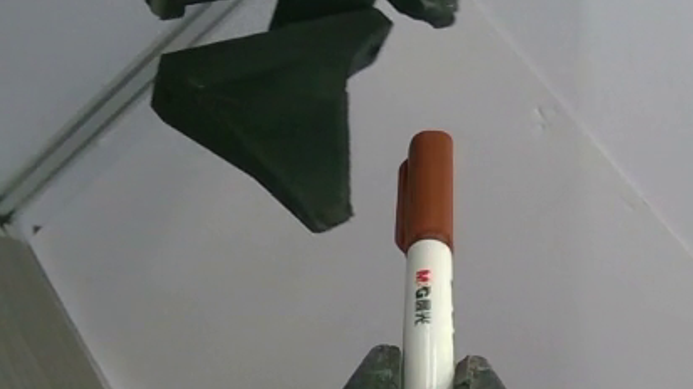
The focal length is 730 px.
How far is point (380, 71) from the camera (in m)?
0.82
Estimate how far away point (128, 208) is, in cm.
89.0
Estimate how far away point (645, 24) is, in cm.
74.5
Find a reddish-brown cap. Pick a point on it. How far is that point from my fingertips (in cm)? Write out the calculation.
Where the fingertips would meet: at (429, 372), depth ≈ 14.9 cm
Reddish-brown cap: at (425, 173), depth ≈ 17.3 cm
Forward = object depth - fingertip depth = 17.3 - 14.9 = 2.4 cm
Right of the fingertips ≈ -0.2 cm
Down from the fingertips ≈ -4.4 cm
Distance = √(forward² + right² + down²) = √(2.4² + (-0.2)² + (-4.4)²) = 5.0 cm
